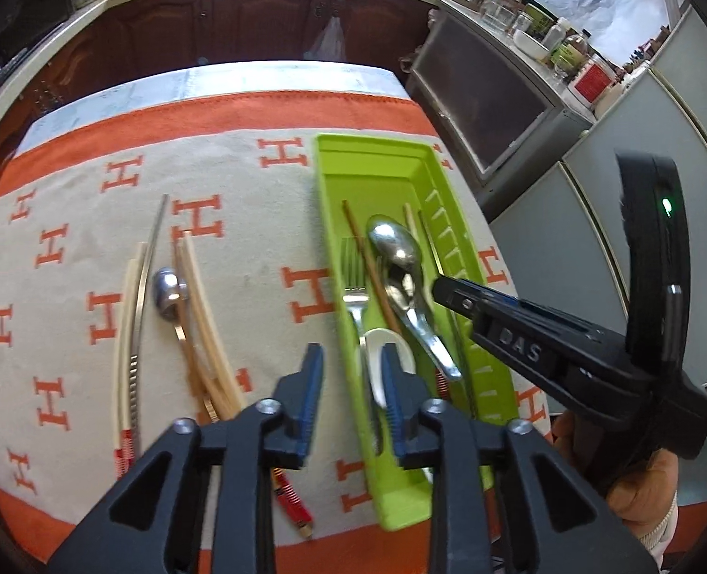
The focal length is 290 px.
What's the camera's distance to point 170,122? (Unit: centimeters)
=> About 23.6 cm.
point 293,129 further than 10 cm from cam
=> Yes.
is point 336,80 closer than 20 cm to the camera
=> No.
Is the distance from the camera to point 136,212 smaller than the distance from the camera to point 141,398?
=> No.
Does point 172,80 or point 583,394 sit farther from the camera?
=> Point 172,80.
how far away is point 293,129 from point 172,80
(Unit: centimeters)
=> About 22.9 cm.
